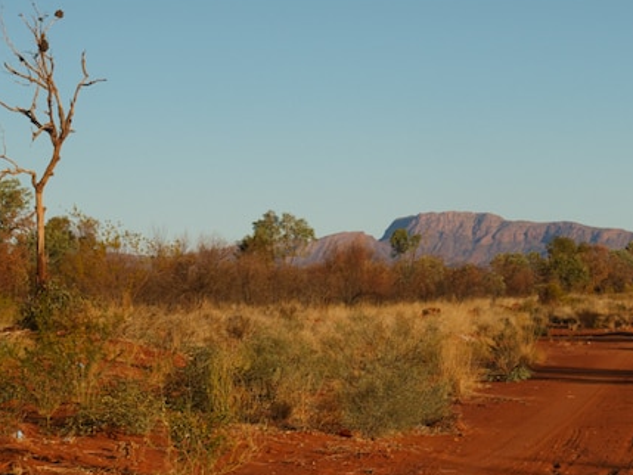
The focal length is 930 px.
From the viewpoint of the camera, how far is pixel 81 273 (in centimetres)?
2709

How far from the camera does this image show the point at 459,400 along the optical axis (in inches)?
657

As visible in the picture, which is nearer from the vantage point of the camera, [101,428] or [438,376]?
[101,428]

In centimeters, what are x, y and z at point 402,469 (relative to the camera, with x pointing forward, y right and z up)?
(1078, 100, -271)

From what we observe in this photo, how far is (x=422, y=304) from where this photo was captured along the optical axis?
1721 inches

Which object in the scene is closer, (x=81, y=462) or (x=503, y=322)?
(x=81, y=462)

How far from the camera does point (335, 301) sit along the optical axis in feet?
143

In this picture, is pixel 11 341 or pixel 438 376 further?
pixel 438 376

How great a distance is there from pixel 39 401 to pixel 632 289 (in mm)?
68949

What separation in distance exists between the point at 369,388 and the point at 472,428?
1.79 m

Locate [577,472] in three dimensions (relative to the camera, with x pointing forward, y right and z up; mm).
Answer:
(10200, 2932, -2657)

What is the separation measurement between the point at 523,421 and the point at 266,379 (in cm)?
408

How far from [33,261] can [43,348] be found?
17989 mm

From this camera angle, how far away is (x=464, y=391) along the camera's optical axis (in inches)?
676

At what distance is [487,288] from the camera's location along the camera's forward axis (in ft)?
198

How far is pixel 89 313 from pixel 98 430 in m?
3.51

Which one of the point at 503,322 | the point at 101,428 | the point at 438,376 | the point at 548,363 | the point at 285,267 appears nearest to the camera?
the point at 101,428

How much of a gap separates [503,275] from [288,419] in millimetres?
58121

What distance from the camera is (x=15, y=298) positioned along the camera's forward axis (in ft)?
83.7

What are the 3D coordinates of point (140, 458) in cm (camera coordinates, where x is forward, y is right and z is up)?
(1058, -190, -243)

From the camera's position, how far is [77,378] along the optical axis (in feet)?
40.1

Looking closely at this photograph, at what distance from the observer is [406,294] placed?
164 ft

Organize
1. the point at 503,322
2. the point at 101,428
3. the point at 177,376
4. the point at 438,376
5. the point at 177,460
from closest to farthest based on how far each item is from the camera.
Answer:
the point at 177,460 < the point at 101,428 < the point at 177,376 < the point at 438,376 < the point at 503,322
